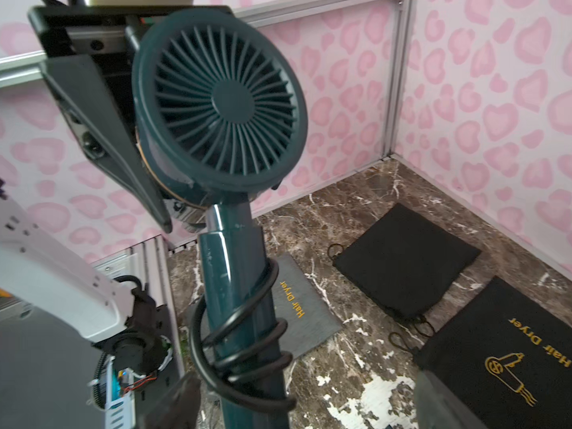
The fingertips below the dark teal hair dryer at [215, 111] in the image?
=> Yes.
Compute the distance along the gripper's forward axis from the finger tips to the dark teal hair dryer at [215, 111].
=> The forward distance from the fingertips along the gripper's pointing direction to the dark teal hair dryer at [215, 111] is 4.8 cm.
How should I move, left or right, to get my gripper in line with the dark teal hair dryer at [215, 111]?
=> Relative to the gripper, the dark teal hair dryer at [215, 111] is on the left.
